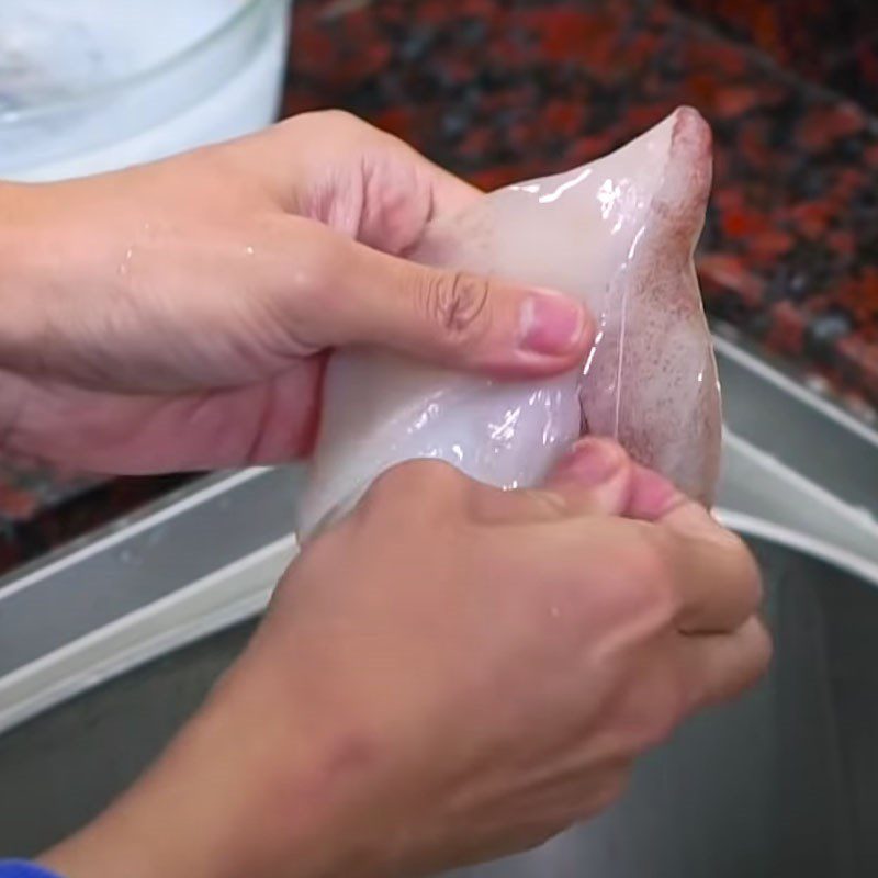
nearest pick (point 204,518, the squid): The squid.
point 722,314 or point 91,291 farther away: Point 722,314.
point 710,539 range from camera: 587 mm.
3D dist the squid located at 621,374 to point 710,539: 51 mm.
